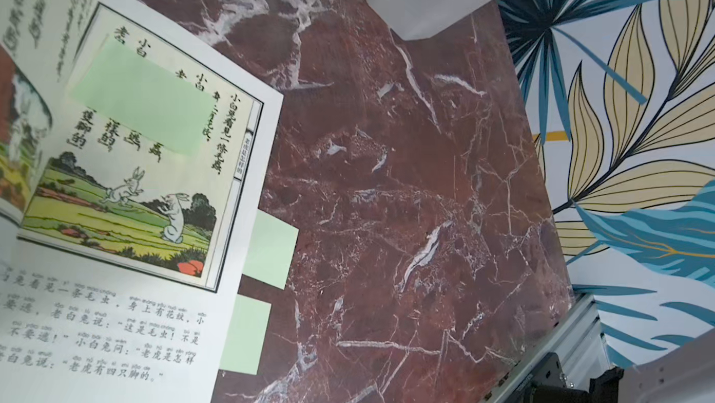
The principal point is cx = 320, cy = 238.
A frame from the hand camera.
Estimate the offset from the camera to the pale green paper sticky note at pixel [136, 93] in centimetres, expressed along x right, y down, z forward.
-13.0, -9.6, 24.2
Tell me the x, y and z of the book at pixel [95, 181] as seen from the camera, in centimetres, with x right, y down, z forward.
-14.5, -3.5, 22.1
